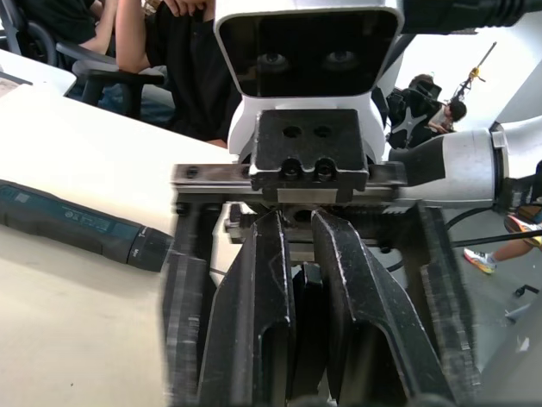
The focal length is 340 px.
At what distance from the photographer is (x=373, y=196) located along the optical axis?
11.8cm

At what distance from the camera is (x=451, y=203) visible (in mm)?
256

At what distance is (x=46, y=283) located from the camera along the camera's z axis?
0.867 ft

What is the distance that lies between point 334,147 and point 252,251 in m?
0.04

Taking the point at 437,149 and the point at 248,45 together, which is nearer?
the point at 248,45

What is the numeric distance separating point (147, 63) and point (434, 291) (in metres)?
1.03

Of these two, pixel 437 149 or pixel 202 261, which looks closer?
pixel 202 261

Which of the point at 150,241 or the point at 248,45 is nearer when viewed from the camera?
the point at 248,45

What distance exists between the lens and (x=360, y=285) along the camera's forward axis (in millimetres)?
63

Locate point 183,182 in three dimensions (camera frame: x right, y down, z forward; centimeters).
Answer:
(-3.1, -0.8, 12.0)

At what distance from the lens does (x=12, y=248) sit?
10.88 inches

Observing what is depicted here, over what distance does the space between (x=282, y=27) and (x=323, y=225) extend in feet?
0.16

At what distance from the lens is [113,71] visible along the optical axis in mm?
896

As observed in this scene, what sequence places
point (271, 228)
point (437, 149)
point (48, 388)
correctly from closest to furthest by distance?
point (271, 228)
point (48, 388)
point (437, 149)

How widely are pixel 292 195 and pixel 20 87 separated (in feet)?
1.90

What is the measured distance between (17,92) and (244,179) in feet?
1.77

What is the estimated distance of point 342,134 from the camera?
10.2 cm

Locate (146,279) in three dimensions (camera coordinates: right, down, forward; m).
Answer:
(-0.114, 0.070, 0.309)

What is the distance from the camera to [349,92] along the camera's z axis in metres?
0.11

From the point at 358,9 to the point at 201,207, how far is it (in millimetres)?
81

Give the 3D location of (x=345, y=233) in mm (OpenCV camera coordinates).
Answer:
(18, 7, 81)

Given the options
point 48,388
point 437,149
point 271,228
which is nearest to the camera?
point 271,228

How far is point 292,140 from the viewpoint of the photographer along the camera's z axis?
99mm
